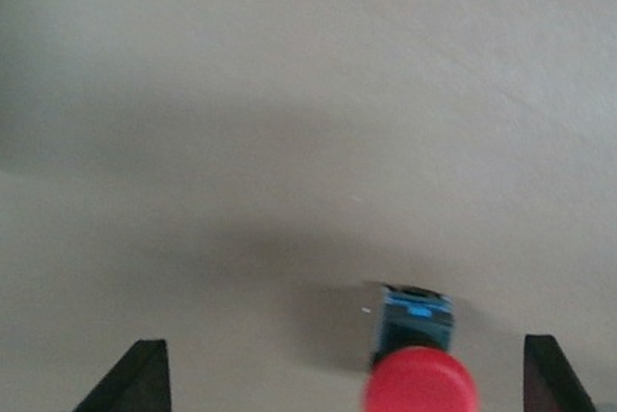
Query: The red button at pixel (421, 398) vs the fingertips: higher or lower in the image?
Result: The red button at pixel (421, 398) is lower in the image.
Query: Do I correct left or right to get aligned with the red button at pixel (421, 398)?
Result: Horizontally, the red button at pixel (421, 398) is offset from the gripper to the right.
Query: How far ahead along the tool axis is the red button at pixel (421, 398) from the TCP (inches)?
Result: For the fingertips to be even with the red button at pixel (421, 398), the arm must advance 1.5 in.
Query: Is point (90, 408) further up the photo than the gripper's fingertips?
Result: No.
